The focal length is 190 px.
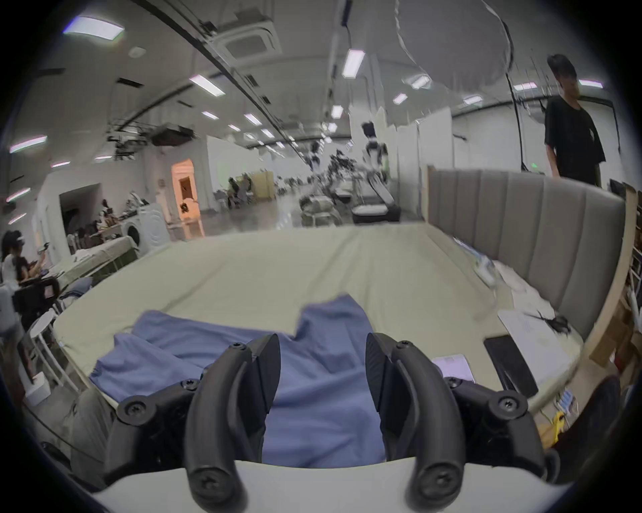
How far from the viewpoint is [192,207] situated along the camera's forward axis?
6.389 m

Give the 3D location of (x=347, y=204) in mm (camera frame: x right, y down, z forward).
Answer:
(707, -1393, 4961)

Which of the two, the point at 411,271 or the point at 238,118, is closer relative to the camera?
the point at 411,271

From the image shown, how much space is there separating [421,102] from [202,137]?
9.522m

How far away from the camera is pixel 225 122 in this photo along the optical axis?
6094 millimetres

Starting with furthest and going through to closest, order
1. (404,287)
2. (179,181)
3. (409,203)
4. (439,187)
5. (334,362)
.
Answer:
(179,181), (409,203), (439,187), (404,287), (334,362)

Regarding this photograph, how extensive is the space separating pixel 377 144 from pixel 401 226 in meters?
1.704

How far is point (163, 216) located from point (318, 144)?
3.325m

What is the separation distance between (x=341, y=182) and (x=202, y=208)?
17.868ft

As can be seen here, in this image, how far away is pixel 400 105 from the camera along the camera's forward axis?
6331mm

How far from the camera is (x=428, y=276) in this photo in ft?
1.698

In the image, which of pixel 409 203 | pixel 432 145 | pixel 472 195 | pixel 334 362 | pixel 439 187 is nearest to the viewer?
pixel 334 362

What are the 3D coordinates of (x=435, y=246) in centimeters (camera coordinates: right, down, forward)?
(49.2, -4.3, 72.2)

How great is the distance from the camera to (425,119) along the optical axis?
225.2 cm

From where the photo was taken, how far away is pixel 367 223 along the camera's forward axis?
257.2 cm

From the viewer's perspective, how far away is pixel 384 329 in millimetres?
352

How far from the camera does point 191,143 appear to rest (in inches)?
211.26

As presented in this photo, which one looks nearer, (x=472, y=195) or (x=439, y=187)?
(x=472, y=195)

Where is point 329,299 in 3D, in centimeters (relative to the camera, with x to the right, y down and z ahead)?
(2.2, 10.5, 46.2)

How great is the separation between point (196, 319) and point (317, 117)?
8.993m

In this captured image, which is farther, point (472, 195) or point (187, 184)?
point (187, 184)

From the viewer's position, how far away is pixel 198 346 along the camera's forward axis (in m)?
0.313

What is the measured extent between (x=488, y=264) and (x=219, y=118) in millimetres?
9484
